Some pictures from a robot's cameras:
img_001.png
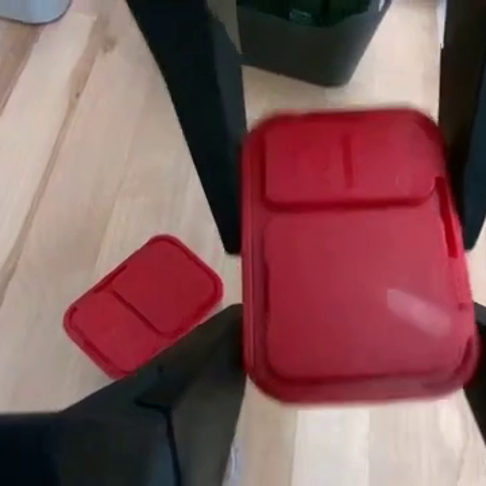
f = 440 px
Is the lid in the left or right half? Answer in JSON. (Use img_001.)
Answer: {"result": "left"}
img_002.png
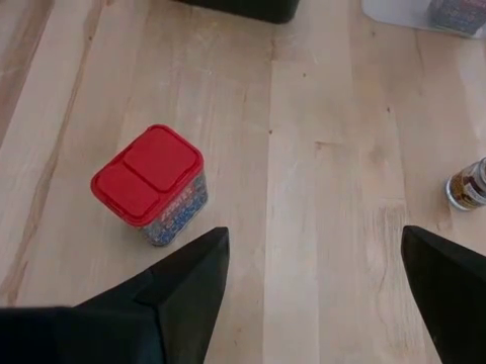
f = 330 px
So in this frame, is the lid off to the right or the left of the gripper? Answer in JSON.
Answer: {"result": "left"}
